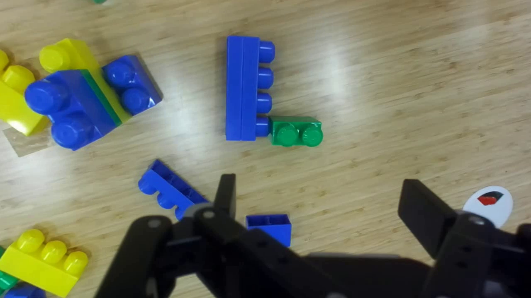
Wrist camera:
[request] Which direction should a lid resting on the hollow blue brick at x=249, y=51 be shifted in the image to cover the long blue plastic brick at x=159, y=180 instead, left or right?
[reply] Left.
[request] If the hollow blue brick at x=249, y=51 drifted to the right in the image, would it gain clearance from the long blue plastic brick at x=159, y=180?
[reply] Yes.
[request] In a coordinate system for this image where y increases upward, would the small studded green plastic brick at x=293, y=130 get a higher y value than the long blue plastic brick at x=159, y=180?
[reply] Yes.
